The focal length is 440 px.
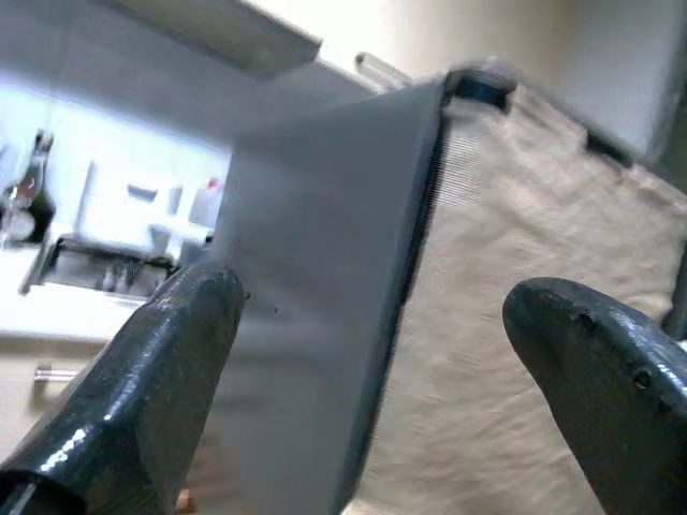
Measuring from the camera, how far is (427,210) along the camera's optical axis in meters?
0.26

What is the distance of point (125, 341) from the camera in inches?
2.44

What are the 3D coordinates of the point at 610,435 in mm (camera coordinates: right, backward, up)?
(43, -69, -29)

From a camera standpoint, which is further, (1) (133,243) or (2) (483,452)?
(1) (133,243)

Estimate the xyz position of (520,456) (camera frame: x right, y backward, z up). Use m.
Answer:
(0.136, -0.327, -0.155)

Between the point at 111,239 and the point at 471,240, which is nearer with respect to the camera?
the point at 471,240

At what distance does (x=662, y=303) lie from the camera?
44.3 centimetres

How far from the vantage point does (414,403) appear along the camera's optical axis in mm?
264

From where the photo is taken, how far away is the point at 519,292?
9.4 cm

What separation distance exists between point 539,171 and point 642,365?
255 millimetres

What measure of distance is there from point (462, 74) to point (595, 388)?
0.23 m

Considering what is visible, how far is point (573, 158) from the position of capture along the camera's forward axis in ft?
1.02

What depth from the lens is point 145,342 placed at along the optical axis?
0.06 meters

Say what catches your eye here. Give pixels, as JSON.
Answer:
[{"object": "beige woven cloth", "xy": [505, 354]}]

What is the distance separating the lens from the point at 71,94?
0.83m

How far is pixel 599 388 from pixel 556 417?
0.70 inches

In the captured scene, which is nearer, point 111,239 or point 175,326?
point 175,326

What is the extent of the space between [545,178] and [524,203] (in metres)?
0.03
